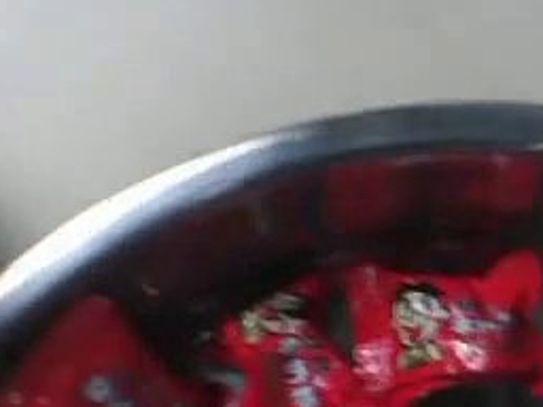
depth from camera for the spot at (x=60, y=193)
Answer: The distance between the lens and the spot at (x=60, y=193) is 0.212 m.
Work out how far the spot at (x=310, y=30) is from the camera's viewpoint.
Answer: From where the picture was taken, the spot at (x=310, y=30) is about 0.212 m away.
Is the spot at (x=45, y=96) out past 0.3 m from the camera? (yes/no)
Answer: No
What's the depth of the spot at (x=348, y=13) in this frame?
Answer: Looking through the camera, the spot at (x=348, y=13) is about 0.212 m away.
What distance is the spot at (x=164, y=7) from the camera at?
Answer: The depth at the spot at (x=164, y=7) is 0.217 m.
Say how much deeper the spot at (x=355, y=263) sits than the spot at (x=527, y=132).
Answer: Measured from the camera, the spot at (x=355, y=263) sits behind the spot at (x=527, y=132) by 0.026 m.
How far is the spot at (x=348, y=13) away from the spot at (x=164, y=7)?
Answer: distance from the spot at (x=348, y=13) to the spot at (x=164, y=7) is roughly 0.038 m
